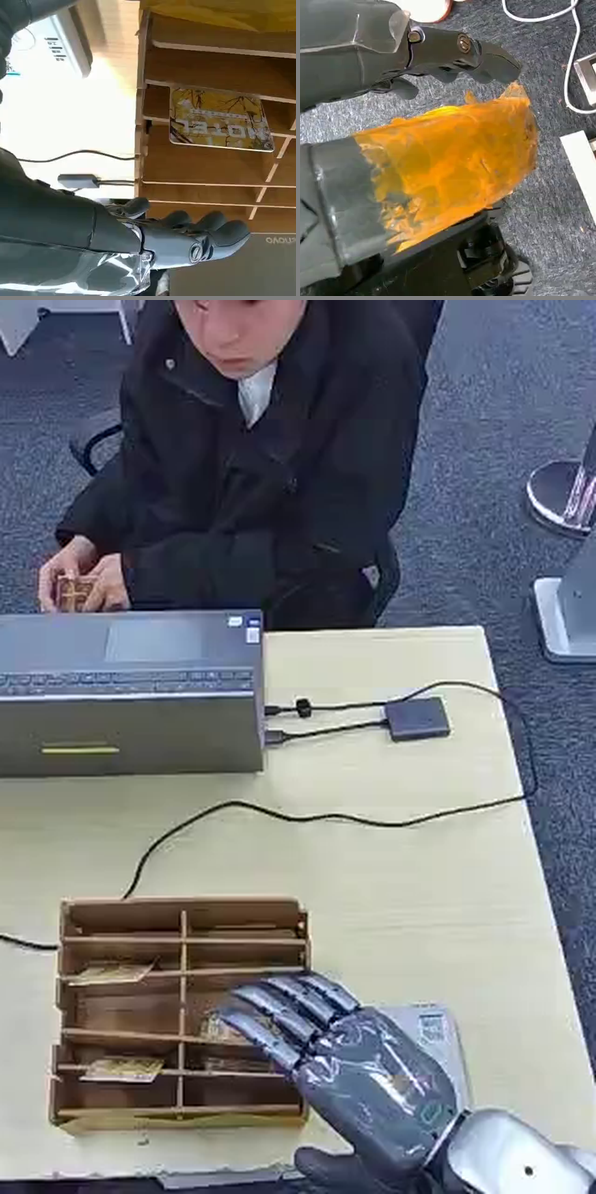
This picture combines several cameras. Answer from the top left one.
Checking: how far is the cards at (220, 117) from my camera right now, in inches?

5.6

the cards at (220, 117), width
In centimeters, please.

5.3

